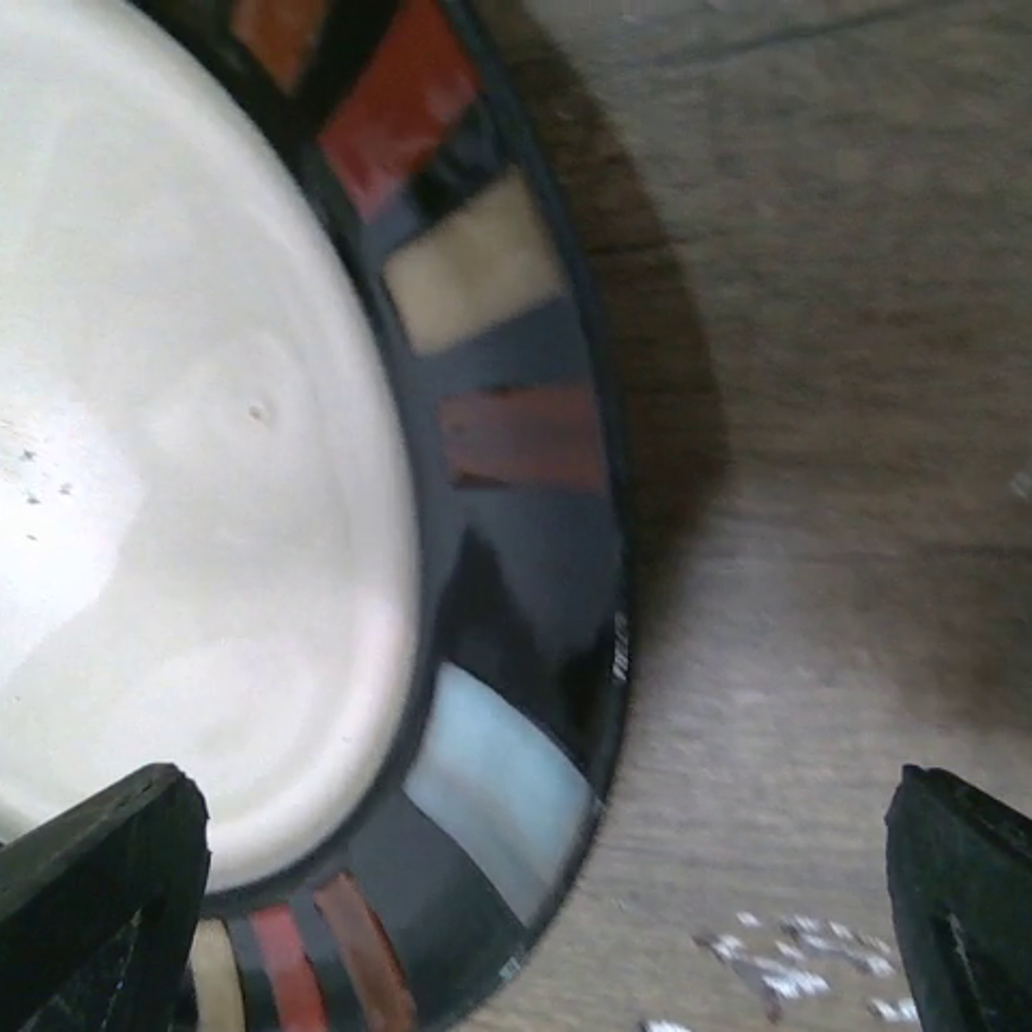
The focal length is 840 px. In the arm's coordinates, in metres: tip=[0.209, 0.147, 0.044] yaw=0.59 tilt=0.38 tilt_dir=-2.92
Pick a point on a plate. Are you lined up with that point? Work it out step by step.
Plate: pixel (405, 904)
Going straight down, the gripper lands at: (569, 779)
Gap right in the image ≈ -0.028 m
Gap up in the image ≈ -0.032 m
Image right, in the arm's axes = (cos(yaw), sin(yaw)) = (cos(0.59), sin(0.59)) = (0.831, 0.556)
Image up, in the arm's axes = (-sin(yaw), cos(yaw)) = (-0.556, 0.831)
Move = gap right * image right + gap up * image up = -0.028 * (0.831, 0.556) + (-0.032) * (-0.556, 0.831) = (-0.005, -0.042) m
Goal = tip + move = (0.209, 0.147) + (-0.005, -0.042) = (0.204, 0.105) m
Distance to move = sqrt((-0.005)^2 + (-0.042)^2) = 0.042 m
Lined up (within 0.02 m)? 0.042 >= 0.02, so no
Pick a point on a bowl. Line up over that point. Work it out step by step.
Bowl: pixel (239, 471)
Going straight down, the gripper lands at: (569, 779)
Gap right in the image ≈ -0.056 m
Gap up in the image ≈ 0.031 m
Image right, in the arm's axes = (cos(yaw), sin(yaw)) = (cos(0.59), sin(0.59)) = (0.831, 0.556)
Image up, in the arm's axes = (-sin(yaw), cos(yaw)) = (-0.556, 0.831)
Move = gap right * image right + gap up * image up = -0.056 * (0.831, 0.556) + 0.031 * (-0.556, 0.831) = (-0.064, -0.005) m
Goal = tip + move = (0.209, 0.147) + (-0.064, -0.005) = (0.145, 0.142) m
Distance to move = sqrt((-0.064)^2 + (-0.005)^2) = 0.064 m
Lined up before the move (within 0.02 m)? 0.064 >= 0.02, so no
